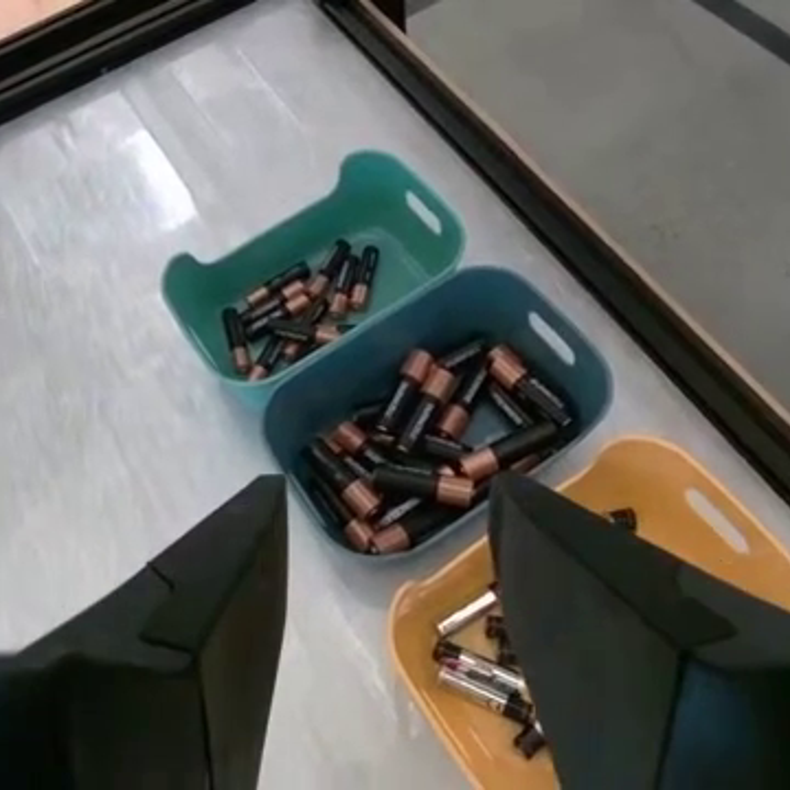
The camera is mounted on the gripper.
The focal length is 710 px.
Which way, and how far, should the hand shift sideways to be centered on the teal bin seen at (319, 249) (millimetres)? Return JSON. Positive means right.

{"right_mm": -14}

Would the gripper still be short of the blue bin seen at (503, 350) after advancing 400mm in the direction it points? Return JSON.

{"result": false}

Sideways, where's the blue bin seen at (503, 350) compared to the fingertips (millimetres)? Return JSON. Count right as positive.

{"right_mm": 85}

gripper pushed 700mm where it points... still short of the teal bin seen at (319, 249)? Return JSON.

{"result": false}

